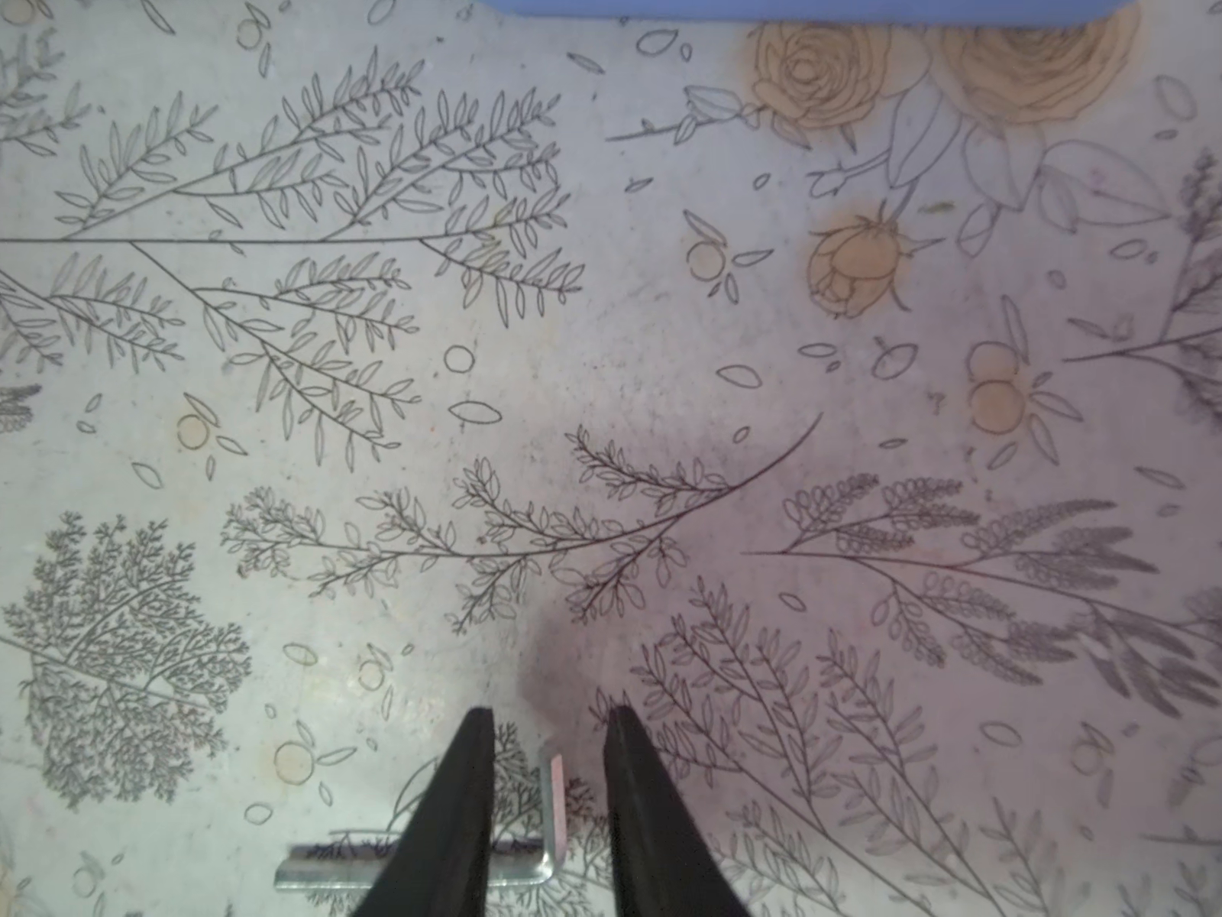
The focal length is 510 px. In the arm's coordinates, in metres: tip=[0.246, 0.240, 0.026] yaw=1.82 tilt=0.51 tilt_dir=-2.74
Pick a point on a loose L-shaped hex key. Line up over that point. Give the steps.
Loose L-shaped hex key: pixel (555, 793)
Where the gripper would land: (552, 701)
Gap right in the picture ≈ 0.000 m
Gap up in the picture ≈ -0.019 m
Picture right, in the arm's axes = (cos(yaw), sin(yaw)) = (cos(1.82), sin(1.82)) = (-0.247, 0.969)
Picture up, in the arm's axes = (-sin(yaw), cos(yaw)) = (-0.969, -0.247)
Move = gap right × picture right + gap up × picture up = 0.000 × (-0.247, 0.969) + (-0.019) × (-0.969, -0.247) = (0.018, 0.005) m
Target = tip + move = (0.246, 0.240) + (0.018, 0.005) = (0.264, 0.245) m
Distance to move = √(0.018² + 0.005²) = 0.019 m
Lined up before moving (within 0.02 m)? 0.019 < 0.02, so yes
